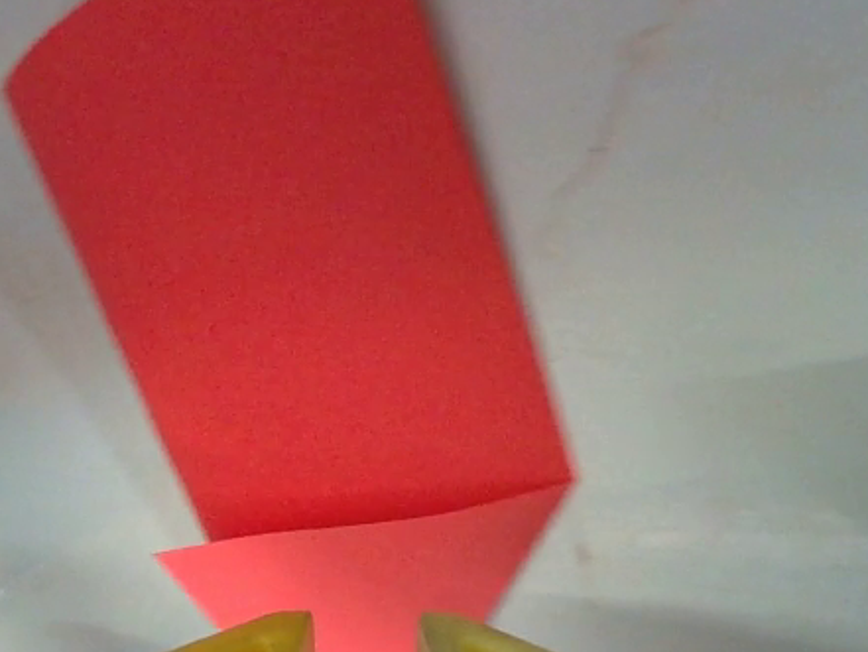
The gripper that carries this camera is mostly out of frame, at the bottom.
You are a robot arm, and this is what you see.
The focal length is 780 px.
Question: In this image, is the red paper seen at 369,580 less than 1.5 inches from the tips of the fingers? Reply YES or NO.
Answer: NO

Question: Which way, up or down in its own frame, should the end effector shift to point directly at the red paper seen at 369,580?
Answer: down

